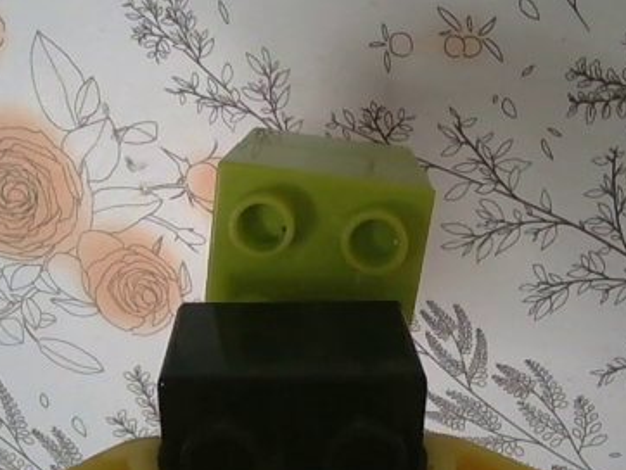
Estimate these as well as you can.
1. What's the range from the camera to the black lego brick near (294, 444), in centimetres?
8.3 centimetres
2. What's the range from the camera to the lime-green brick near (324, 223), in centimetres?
9.9 centimetres
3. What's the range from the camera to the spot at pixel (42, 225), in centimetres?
18.3 centimetres
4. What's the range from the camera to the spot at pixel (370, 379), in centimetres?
8.1 centimetres
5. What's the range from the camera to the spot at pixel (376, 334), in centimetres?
9.0 centimetres
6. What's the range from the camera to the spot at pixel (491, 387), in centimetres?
19.0 centimetres
